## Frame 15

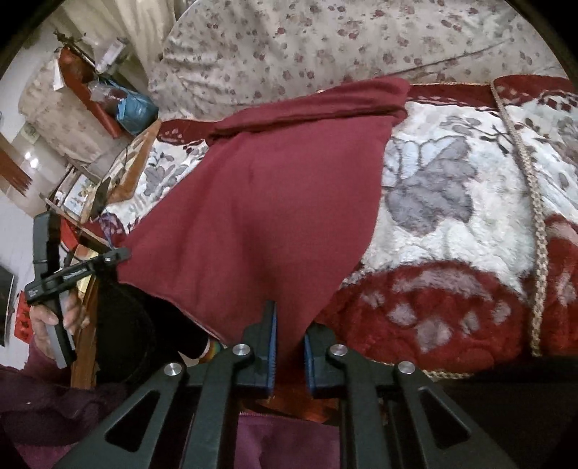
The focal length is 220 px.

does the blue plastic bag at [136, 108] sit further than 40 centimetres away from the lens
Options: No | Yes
Yes
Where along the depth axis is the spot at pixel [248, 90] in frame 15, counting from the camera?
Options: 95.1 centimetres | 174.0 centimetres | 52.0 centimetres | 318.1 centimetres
52.0 centimetres
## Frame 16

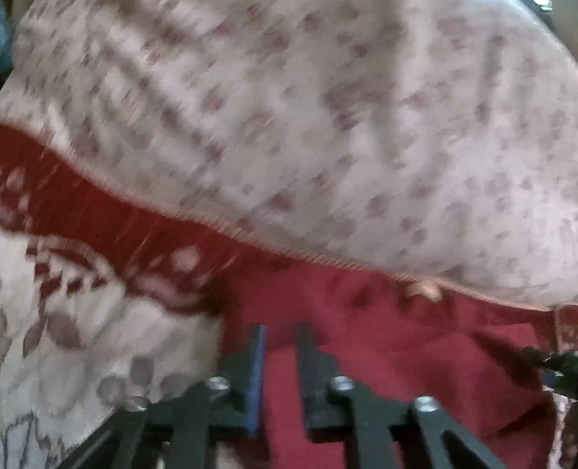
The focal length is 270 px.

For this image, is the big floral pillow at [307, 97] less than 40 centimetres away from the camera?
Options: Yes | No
Yes
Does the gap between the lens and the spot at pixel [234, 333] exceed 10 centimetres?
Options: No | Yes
Yes
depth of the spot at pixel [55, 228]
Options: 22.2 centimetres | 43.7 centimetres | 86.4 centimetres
22.2 centimetres
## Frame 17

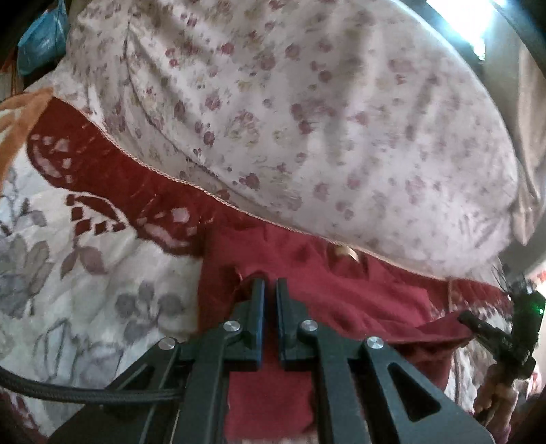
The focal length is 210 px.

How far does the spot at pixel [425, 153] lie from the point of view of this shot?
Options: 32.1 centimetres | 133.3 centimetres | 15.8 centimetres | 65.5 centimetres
32.1 centimetres
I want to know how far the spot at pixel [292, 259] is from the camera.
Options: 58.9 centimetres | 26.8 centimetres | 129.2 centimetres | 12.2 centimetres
26.8 centimetres
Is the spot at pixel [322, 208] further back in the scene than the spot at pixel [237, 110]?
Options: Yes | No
Yes
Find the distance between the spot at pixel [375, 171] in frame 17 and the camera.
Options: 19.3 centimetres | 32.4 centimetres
32.4 centimetres
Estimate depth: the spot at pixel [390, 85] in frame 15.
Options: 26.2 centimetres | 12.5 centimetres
26.2 centimetres
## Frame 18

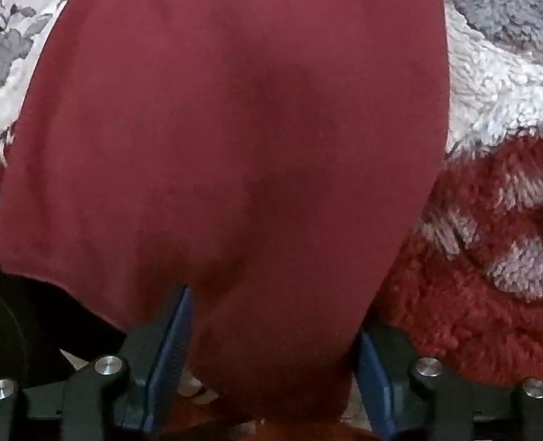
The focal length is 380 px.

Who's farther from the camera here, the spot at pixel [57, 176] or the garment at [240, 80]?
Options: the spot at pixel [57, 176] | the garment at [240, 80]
the spot at pixel [57, 176]
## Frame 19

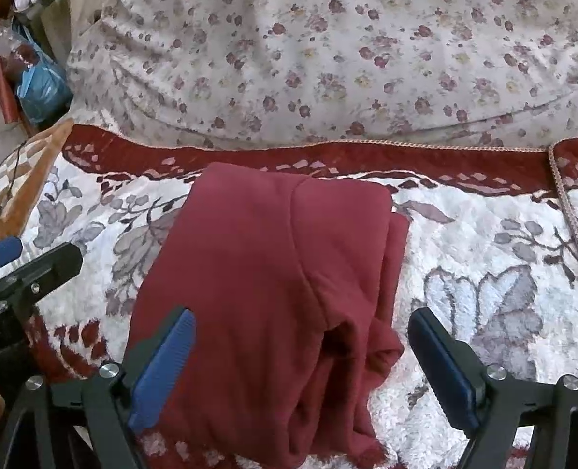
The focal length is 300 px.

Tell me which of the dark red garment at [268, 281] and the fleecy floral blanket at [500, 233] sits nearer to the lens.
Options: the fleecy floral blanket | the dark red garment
the dark red garment
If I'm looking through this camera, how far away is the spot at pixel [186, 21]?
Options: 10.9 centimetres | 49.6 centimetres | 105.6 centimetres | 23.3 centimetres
49.6 centimetres
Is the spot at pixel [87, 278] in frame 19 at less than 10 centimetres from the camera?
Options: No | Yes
No
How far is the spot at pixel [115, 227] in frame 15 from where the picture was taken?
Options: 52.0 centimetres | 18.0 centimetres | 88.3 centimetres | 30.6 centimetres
52.0 centimetres
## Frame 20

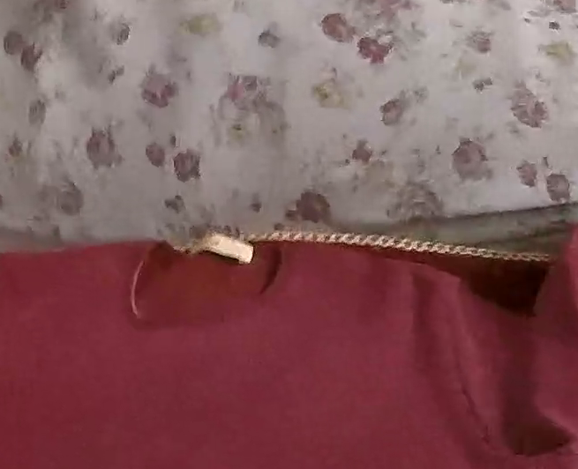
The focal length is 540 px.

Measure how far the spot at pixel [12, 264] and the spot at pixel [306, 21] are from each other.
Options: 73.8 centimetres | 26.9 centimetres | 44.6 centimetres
26.9 centimetres
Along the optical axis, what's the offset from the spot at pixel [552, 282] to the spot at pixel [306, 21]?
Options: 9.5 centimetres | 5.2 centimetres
9.5 centimetres
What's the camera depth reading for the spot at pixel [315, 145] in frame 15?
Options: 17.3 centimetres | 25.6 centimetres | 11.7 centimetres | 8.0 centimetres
25.6 centimetres
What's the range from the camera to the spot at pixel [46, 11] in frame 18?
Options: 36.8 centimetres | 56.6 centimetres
36.8 centimetres
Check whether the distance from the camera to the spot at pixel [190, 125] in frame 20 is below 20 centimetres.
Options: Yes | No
No
